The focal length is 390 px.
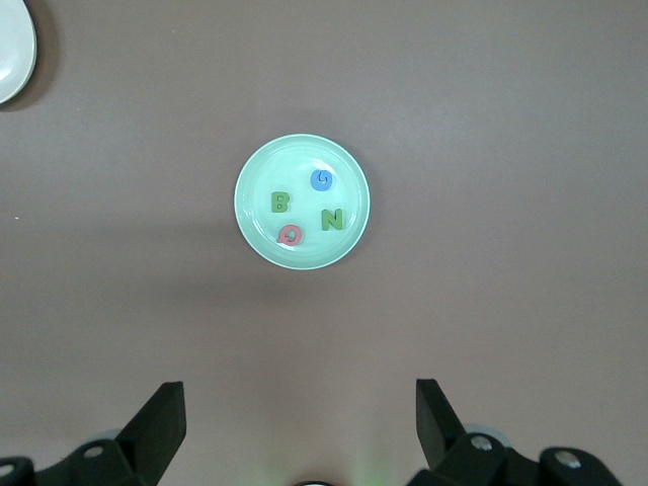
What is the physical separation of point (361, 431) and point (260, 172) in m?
0.465

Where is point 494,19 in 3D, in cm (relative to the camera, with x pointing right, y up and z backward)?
(23.5, 31.4, -54.2)

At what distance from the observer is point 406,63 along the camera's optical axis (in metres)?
0.556

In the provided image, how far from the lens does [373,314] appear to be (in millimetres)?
629

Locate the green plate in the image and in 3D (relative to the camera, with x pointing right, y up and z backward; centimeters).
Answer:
[254, 227], at (-10.9, 2.6, -59.6)

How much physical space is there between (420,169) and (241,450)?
1.846 feet

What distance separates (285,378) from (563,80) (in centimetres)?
62.1

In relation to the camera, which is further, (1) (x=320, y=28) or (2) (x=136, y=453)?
(1) (x=320, y=28)

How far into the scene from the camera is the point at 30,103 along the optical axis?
58.1cm

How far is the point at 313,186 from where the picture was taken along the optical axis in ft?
1.934

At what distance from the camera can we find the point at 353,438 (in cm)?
67.3

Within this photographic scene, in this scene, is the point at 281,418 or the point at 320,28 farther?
the point at 281,418

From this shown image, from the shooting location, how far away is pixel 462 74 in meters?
0.557

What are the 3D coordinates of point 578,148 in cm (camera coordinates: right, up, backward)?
(37.1, 14.2, -57.1)

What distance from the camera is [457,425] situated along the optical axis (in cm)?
11.4

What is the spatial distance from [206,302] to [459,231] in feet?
1.362

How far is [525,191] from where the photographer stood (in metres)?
0.585

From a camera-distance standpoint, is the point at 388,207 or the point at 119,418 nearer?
the point at 388,207
